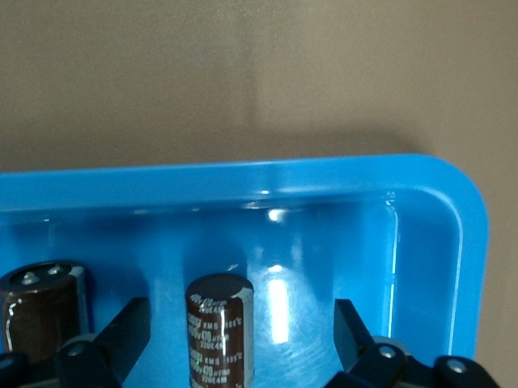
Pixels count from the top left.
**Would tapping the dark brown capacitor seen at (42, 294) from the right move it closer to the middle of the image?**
no

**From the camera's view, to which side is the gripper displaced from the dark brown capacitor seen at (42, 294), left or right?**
right

